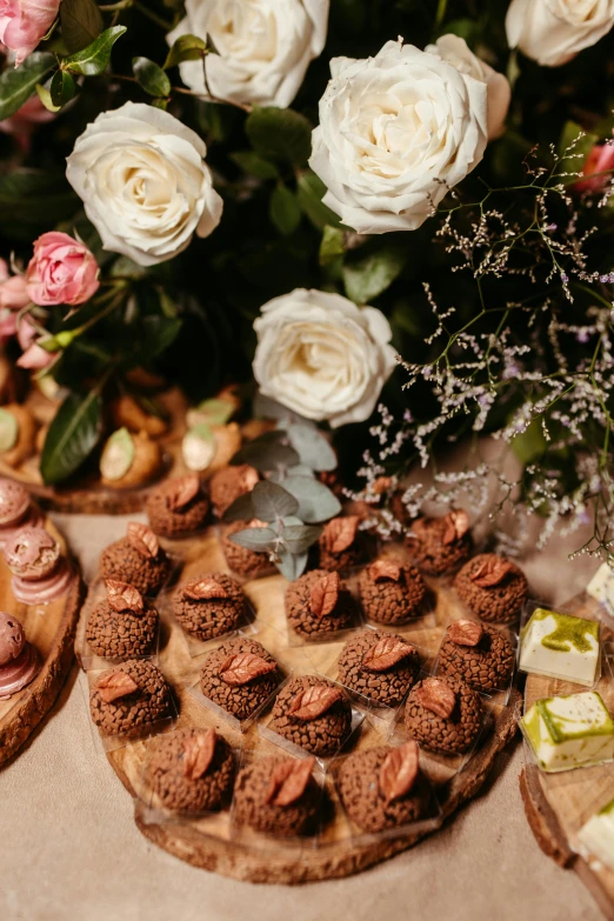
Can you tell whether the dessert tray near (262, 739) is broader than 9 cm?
yes
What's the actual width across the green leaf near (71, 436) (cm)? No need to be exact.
2 cm
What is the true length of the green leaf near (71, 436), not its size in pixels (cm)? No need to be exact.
5 cm
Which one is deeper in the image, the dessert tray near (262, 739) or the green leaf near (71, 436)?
the green leaf
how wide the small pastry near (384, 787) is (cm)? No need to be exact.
3 cm
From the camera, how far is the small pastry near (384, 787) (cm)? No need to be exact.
41 cm
